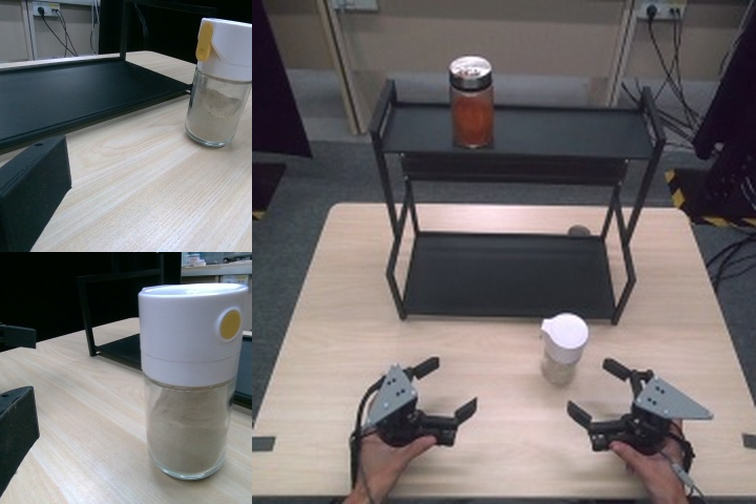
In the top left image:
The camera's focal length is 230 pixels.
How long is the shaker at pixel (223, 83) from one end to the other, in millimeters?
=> ~129 mm
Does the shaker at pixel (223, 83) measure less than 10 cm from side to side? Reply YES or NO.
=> YES
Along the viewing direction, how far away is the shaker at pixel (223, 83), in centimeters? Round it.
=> ~22 cm
